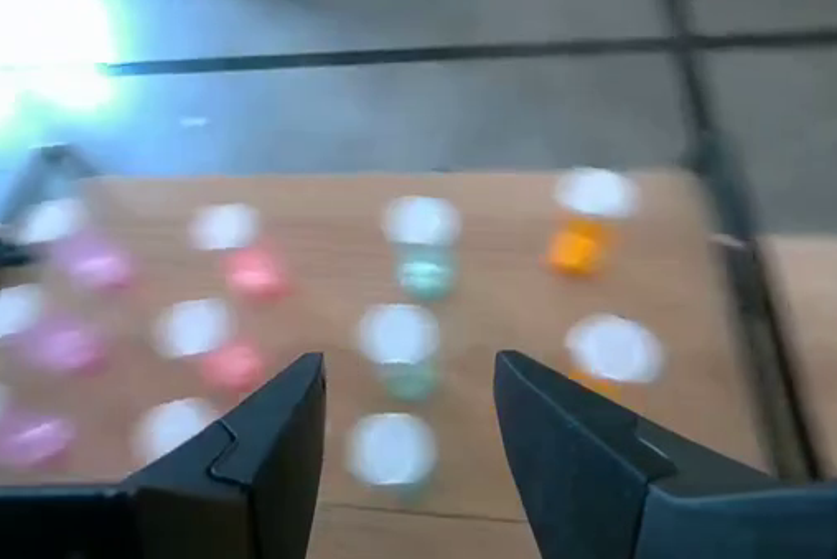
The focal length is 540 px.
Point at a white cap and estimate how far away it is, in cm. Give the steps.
Location: (392, 454)
Endpoints: (392, 414), (392, 483)
Apparent size = 483 - 414 = 69 px
Actual size ≈ 2.4 cm
Depth = focal length * actual size / apparent size = 540 * 2.4 / 69 = 18.8 cm
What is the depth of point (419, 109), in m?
1.741
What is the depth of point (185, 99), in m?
1.879
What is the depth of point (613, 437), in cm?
7.0
